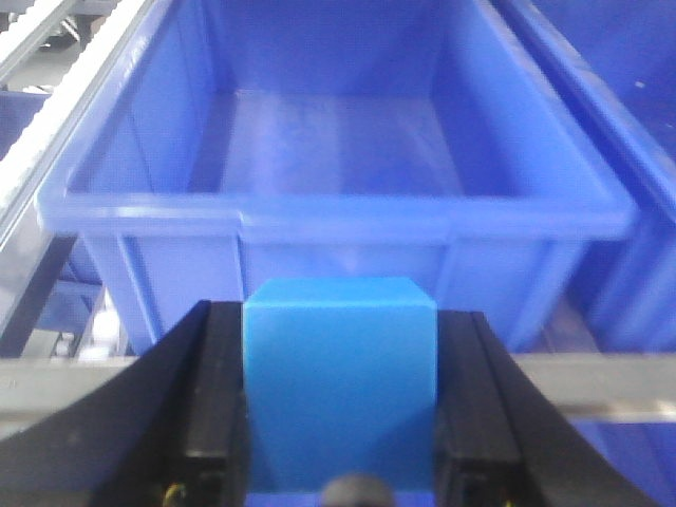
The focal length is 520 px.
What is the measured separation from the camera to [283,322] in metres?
0.093

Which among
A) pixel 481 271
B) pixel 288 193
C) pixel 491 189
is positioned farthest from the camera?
pixel 288 193

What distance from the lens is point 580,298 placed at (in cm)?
47.1

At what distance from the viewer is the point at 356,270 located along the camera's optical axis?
0.327 m

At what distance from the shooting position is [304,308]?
93 millimetres

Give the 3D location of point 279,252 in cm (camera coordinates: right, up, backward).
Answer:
(-2.8, -1.4, -31.7)

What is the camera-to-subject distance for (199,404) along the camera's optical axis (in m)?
0.086

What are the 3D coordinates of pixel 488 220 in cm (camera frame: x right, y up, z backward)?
(9.8, 0.6, -31.4)

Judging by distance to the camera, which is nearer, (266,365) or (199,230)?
(266,365)

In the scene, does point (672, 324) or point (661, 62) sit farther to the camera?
point (661, 62)

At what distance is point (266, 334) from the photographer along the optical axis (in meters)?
0.094

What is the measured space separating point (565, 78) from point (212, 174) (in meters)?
0.378

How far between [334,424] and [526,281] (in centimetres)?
29.7

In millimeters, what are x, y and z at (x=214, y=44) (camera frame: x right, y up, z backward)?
(-142, 239, -674)

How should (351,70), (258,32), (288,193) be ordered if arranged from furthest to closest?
(258,32)
(351,70)
(288,193)

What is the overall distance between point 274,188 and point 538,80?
11.66 inches

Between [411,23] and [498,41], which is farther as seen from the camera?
[411,23]

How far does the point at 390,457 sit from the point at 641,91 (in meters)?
0.815

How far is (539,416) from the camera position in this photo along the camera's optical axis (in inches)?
3.18

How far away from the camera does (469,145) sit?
56.9cm

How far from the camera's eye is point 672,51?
0.609m
